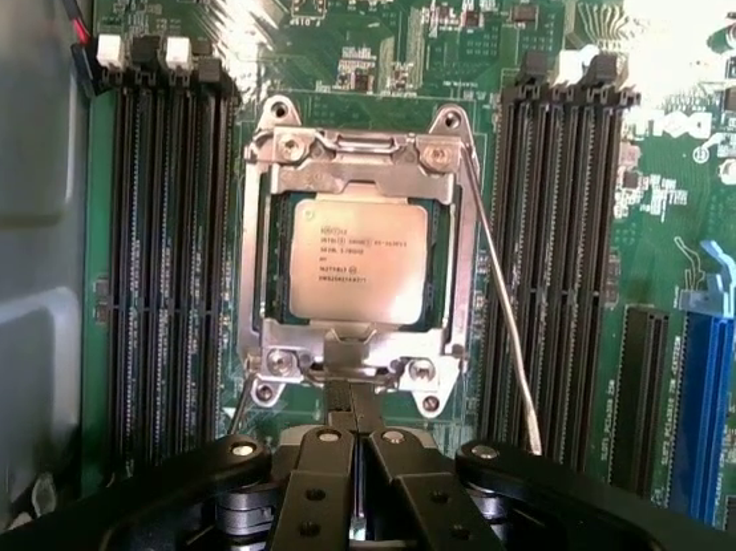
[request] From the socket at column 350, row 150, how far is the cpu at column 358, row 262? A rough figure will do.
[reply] about 0.04 m
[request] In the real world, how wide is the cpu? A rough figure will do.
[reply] about 0.04 m
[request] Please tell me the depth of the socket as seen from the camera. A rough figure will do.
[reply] about 0.16 m
